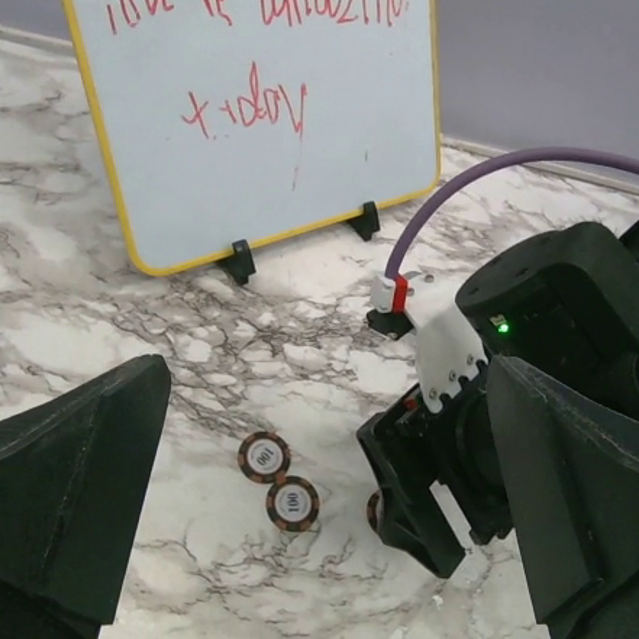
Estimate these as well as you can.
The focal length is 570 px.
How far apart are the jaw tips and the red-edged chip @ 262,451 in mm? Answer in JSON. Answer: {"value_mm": 305}
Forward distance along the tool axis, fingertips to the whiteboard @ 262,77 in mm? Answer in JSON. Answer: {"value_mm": 367}
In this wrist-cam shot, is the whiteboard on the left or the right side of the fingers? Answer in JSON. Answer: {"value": "left"}
